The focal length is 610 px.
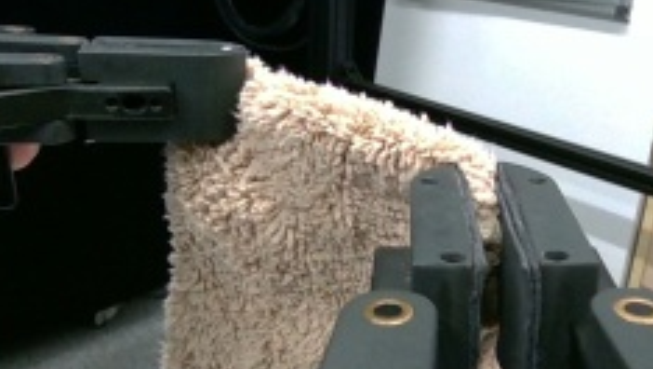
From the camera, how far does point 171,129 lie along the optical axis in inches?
6.65

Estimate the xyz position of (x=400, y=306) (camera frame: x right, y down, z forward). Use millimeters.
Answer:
(9, 14, 69)

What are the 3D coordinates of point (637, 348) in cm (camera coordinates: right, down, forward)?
(3.1, 1.7, 5.7)

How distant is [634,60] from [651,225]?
0.378 m

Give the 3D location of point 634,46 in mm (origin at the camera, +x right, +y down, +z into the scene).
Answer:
(639, -288, 1172)

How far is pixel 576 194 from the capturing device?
1364 mm

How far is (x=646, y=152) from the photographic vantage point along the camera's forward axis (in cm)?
120.7

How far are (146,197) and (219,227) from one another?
1628mm

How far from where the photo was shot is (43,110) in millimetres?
157

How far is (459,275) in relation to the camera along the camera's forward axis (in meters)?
0.076

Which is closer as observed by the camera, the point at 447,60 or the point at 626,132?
the point at 626,132

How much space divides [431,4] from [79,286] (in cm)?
118.2

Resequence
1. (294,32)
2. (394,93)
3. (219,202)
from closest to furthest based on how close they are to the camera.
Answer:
1. (219,202)
2. (394,93)
3. (294,32)

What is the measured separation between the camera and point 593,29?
1236 millimetres

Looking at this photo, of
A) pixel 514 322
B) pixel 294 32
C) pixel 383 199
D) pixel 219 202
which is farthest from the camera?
pixel 294 32

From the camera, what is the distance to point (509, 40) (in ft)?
4.600

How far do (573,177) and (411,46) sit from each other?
0.577 m

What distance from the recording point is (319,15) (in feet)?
4.650

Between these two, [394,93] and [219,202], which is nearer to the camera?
[219,202]

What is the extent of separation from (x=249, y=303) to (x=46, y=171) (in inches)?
59.11

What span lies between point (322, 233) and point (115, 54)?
69 millimetres

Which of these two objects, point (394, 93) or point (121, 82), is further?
point (394, 93)

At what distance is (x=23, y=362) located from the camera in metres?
1.688
